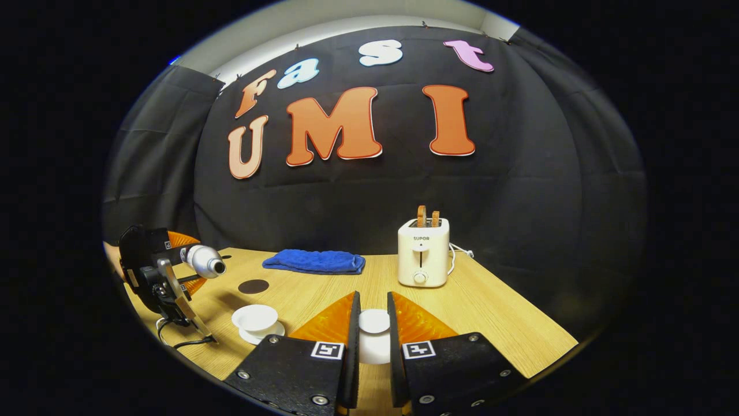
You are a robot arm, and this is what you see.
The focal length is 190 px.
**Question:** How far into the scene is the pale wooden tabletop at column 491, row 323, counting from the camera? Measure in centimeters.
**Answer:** 21.1cm

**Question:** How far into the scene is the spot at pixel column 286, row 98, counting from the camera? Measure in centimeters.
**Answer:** 62.8cm

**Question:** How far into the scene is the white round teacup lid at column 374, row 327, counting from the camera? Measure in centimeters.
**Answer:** 10.1cm

